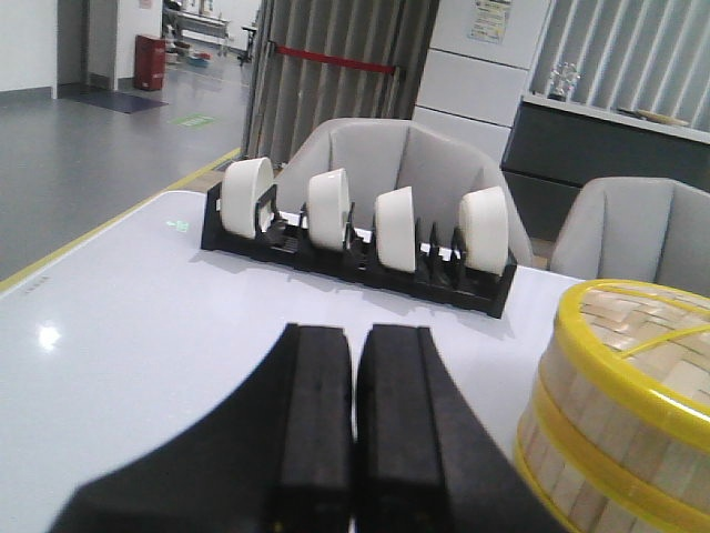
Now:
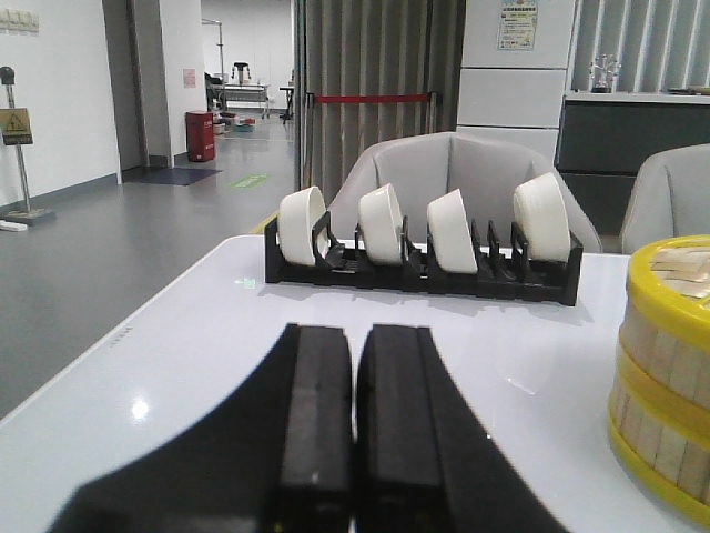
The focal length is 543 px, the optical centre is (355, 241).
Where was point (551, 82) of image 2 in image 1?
[512, 80]
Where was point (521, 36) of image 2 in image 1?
[492, 28]
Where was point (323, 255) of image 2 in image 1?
[264, 229]
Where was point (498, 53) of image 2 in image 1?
[467, 41]
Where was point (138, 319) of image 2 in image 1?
[56, 270]
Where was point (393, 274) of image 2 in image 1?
[332, 261]
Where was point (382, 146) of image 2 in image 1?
[339, 122]
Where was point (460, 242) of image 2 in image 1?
[404, 240]
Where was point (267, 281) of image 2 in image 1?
[202, 247]
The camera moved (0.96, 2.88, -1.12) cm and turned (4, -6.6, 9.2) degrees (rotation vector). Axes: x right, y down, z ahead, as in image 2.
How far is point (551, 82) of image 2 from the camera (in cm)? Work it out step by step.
In image 1: (512, 80)
Lens distortion: small
With the camera's turn undone = (512, 80) rotated by (-4, 6.6, -9.2) degrees = (552, 87)
Shift in y = 87 - 82 = 5 px, too small to triangulate
Estimated depth ≈ 280.9 cm
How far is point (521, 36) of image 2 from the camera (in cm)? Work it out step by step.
In image 1: (492, 28)
Lens distortion: small
With the camera's turn undone = (492, 28) rotated by (-4, 6.6, -9.2) degrees = (522, 40)
Shift in y = 40 - 36 = 4 px, too small to triangulate
Estimated depth ≈ 278.7 cm
